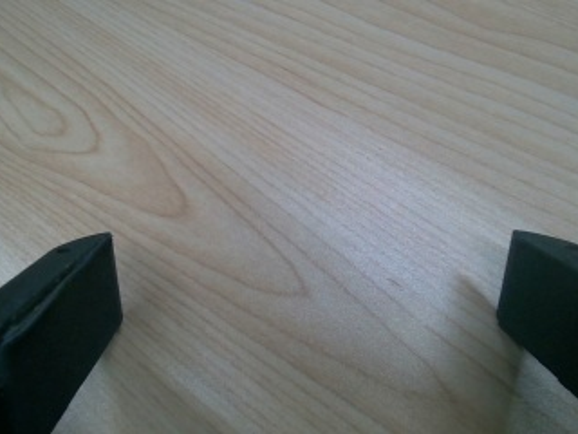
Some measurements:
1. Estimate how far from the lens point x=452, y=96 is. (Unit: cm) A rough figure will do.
15
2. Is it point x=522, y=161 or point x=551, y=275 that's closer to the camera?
point x=551, y=275
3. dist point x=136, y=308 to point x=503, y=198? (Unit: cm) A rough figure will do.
13
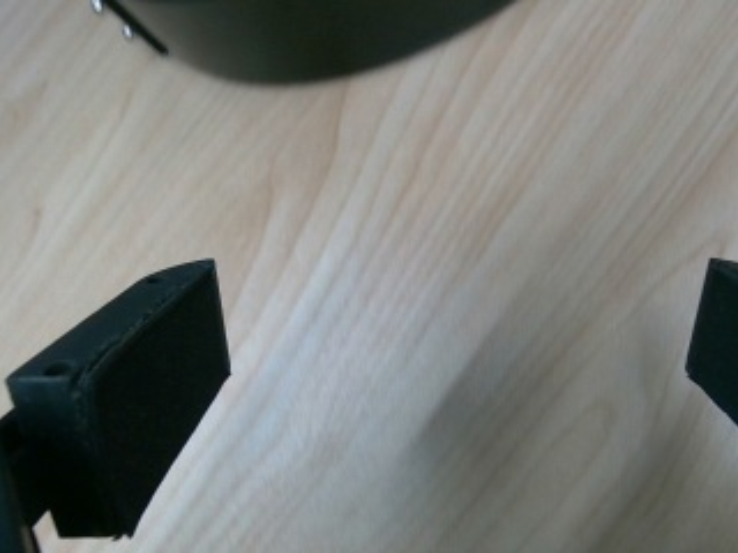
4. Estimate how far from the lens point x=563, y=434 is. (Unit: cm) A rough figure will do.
12
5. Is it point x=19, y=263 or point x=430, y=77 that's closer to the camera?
point x=430, y=77
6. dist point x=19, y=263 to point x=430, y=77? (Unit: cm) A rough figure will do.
18
